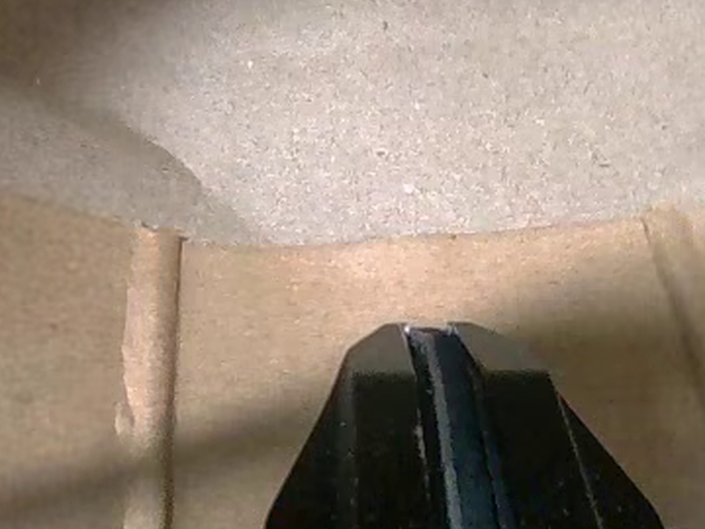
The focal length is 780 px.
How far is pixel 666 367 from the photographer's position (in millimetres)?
108

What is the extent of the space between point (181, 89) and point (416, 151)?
0.04 m

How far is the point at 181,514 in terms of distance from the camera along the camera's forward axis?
0.09m

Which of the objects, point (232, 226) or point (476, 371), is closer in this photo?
point (476, 371)

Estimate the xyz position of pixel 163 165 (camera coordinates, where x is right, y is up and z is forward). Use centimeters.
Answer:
(-2.9, 1.5, 11.8)

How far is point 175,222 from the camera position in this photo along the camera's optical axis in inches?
4.49

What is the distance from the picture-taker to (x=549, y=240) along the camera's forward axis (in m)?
0.12

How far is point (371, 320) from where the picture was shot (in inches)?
4.38

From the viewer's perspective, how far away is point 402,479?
2.59 inches

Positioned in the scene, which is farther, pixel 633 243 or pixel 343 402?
pixel 633 243

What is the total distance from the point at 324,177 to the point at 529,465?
0.07 meters

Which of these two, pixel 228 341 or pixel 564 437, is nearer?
pixel 564 437

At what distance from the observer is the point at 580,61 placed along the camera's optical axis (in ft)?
0.44

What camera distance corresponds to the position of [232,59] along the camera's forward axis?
129 mm

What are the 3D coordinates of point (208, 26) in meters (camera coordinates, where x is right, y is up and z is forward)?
(-0.024, 0.040, 0.132)

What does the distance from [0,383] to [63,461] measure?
0.043ft

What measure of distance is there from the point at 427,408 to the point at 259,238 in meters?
0.05

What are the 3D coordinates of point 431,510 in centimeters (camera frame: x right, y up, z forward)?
(0.7, -2.0, 6.4)

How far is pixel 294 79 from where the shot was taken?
0.422 ft

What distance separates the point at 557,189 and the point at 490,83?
23mm

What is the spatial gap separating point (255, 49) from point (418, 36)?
28 mm
